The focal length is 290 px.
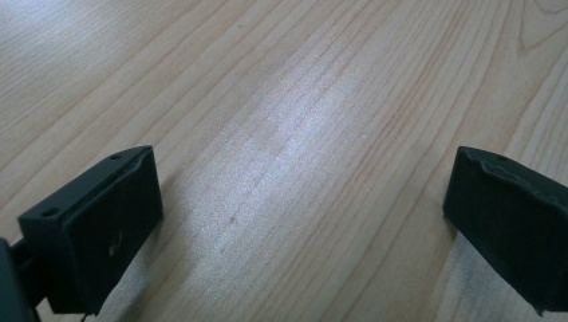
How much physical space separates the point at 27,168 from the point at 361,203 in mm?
116

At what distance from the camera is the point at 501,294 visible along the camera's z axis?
8.7cm

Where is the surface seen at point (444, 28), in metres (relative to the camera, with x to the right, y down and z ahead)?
(0.071, -0.059, 0.128)

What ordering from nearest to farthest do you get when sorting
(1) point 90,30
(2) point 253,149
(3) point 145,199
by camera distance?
(3) point 145,199 < (2) point 253,149 < (1) point 90,30

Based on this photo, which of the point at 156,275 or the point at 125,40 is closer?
the point at 156,275

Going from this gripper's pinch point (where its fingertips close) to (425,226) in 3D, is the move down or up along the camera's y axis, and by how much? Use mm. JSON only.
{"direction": "down", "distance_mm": 19}

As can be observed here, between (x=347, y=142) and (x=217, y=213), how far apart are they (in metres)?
0.052

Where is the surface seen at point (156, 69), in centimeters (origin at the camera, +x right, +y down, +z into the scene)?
(-5.2, -3.7, 11.8)

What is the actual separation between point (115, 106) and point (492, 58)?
0.154m

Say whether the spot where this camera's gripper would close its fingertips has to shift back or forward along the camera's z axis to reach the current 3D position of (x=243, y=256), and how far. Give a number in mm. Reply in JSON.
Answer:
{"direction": "back", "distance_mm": 21}

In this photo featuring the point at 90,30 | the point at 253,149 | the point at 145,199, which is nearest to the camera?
the point at 145,199

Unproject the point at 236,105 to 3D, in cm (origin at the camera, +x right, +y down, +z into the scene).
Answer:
(-1.8, -2.1, 11.2)

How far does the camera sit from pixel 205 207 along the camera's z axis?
9.7 centimetres

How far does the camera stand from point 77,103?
0.364ft

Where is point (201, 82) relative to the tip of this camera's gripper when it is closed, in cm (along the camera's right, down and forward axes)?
(-4.3, -3.3, 0.4)

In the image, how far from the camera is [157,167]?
0.102 m

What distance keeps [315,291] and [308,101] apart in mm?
67

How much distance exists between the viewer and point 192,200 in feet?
0.320

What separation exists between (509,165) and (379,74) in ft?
0.202

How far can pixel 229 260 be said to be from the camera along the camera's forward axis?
0.297 ft

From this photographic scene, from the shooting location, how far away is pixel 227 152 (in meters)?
0.104

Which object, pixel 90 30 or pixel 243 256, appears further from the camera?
pixel 90 30

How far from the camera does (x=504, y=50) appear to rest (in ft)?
0.405

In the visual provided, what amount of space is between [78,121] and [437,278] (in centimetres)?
13.6

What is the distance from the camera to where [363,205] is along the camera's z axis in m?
0.097

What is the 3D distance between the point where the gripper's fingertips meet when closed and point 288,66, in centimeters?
4.2

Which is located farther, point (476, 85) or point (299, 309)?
point (476, 85)
